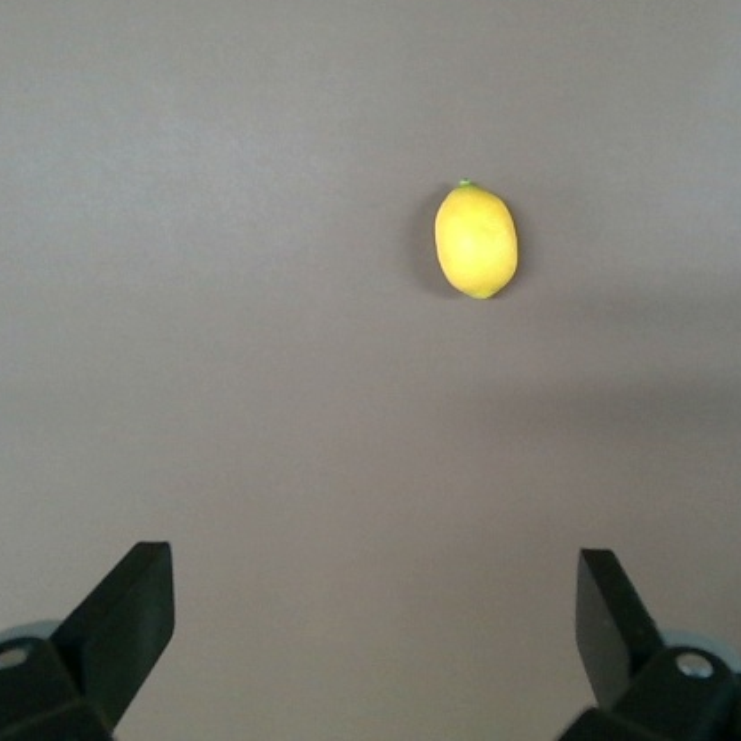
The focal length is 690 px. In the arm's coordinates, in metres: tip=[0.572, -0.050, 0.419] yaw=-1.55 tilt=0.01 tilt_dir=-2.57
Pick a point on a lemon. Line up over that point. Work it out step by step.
Lemon: pixel (475, 233)
Where the gripper would land: (405, 347)
Gap right in the image: about 0.056 m
Gap up in the image: about 0.092 m
Image right, in the arm's axes = (cos(yaw), sin(yaw)) = (cos(-1.55), sin(-1.55)) = (0.021, -1.000)
Image up, in the arm's axes = (-sin(yaw), cos(yaw)) = (1.000, 0.021)
Move = gap right * image right + gap up * image up = 0.056 * (0.021, -1.000) + 0.092 * (1.000, 0.021) = (0.093, -0.054) m
New position = tip + move = (0.572, -0.050) + (0.093, -0.054) = (0.665, -0.104) m
Distance to move = sqrt(0.093^2 + (-0.054)^2) = 0.108 m
Lined up before the move (within 0.02 m)? 0.108 >= 0.02, so no
